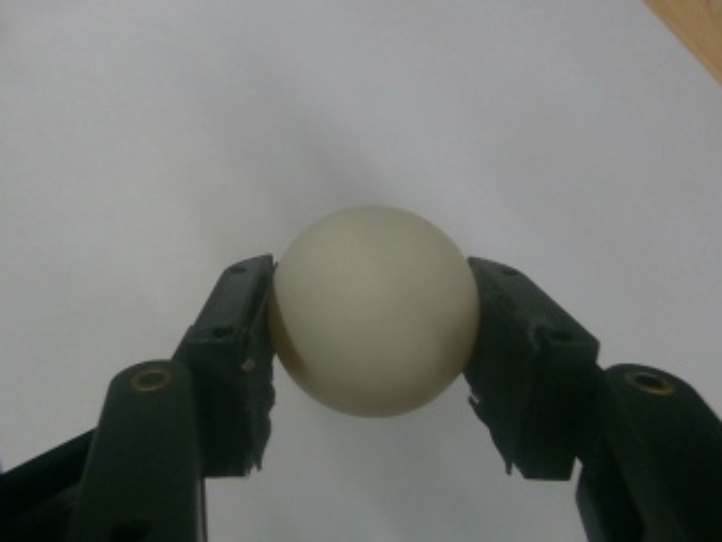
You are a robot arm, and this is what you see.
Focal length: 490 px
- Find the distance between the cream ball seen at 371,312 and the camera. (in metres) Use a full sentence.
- The cream ball seen at 371,312 is at a depth of 0.082 m.
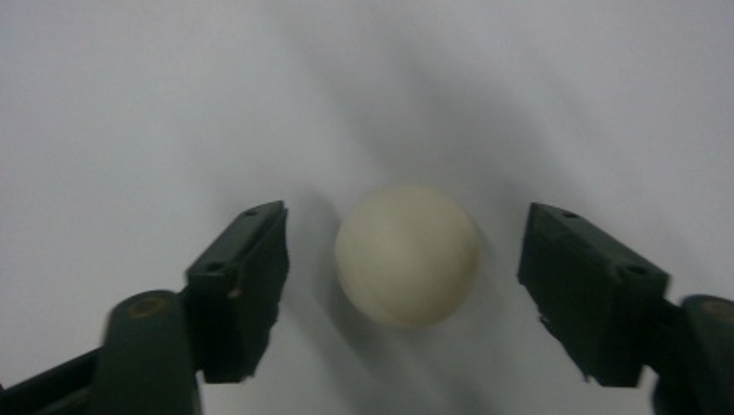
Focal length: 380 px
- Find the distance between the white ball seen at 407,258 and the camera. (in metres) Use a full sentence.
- The white ball seen at 407,258 is at a depth of 0.096 m.
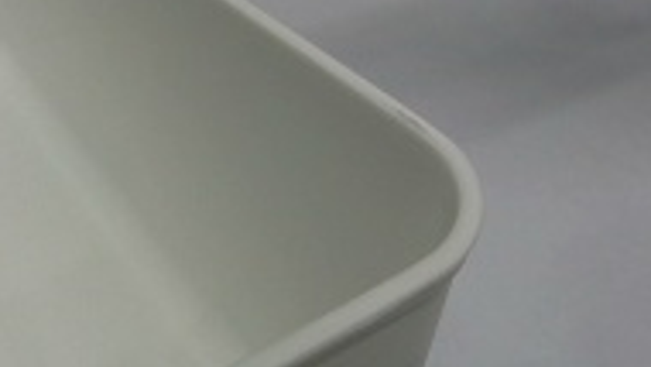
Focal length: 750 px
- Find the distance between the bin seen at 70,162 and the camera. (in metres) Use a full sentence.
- The bin seen at 70,162 is at a depth of 0.242 m.
